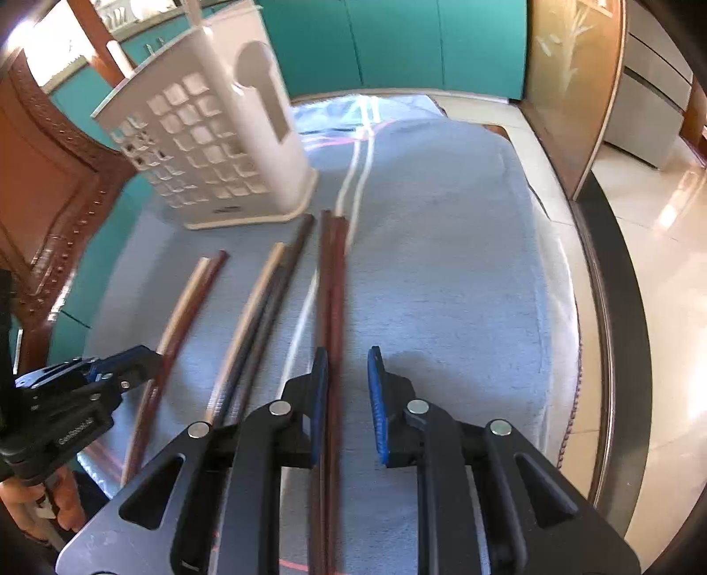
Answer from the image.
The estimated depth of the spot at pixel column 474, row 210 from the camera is 17 centimetres.
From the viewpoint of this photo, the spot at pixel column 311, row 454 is 7 centimetres away.
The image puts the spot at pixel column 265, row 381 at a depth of 15 centimetres.
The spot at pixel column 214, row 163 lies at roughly 16 centimetres from the camera.
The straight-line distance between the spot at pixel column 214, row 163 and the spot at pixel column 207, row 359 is 14 centimetres.
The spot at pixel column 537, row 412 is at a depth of 10 centimetres.
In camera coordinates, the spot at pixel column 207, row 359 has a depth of 16 centimetres.
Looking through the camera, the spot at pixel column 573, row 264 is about 61 centimetres away.
